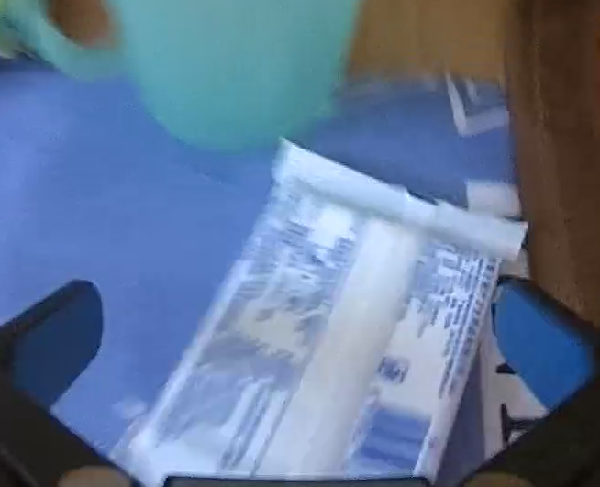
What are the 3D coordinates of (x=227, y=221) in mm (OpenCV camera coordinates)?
(-22, -7, 208)

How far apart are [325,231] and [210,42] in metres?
0.068

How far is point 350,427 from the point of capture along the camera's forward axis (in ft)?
0.580

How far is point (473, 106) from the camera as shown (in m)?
0.241

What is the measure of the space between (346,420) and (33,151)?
133 mm

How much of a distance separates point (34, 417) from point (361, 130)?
177mm

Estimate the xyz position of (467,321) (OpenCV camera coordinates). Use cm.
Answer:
(4.8, 2.3, 19.4)

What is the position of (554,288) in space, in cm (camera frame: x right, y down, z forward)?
(7.8, 1.6, 20.1)

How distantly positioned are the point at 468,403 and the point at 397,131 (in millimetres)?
98

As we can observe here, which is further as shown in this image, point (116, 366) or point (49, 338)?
point (116, 366)

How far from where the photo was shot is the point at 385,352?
0.613ft

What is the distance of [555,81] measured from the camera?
0.234 meters

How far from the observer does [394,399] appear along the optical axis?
0.595 feet

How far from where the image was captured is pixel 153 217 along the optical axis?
0.208 metres

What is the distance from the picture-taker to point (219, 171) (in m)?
0.217

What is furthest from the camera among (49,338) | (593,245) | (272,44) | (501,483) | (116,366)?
(593,245)

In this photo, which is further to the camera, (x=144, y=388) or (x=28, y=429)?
(x=144, y=388)

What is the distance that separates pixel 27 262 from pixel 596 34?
20.8 centimetres

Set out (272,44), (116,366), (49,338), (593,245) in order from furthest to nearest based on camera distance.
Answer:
(593,245)
(116,366)
(272,44)
(49,338)

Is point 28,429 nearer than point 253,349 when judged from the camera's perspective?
Yes

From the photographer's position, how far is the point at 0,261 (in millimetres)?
198

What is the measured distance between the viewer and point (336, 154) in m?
0.223

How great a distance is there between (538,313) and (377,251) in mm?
94
